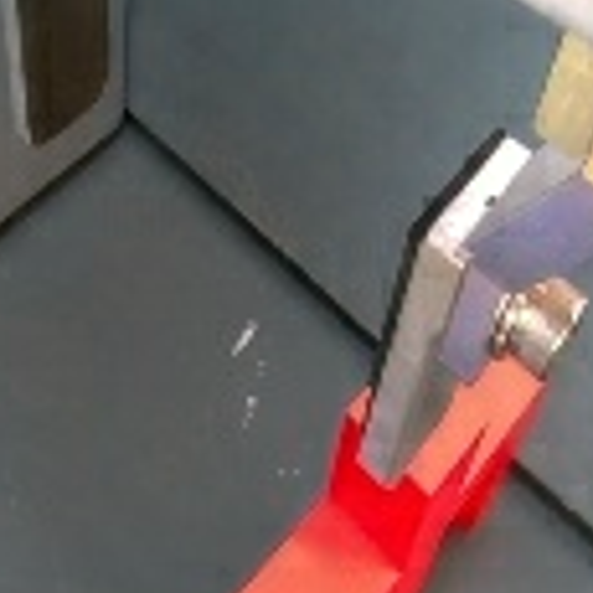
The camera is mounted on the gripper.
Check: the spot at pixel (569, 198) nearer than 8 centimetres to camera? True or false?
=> False
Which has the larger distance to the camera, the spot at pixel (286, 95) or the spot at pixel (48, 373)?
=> The spot at pixel (286, 95)
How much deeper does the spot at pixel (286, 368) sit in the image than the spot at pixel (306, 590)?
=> About 13.1 centimetres
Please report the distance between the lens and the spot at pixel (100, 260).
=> About 39.3 centimetres
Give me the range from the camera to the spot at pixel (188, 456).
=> About 34.1 centimetres
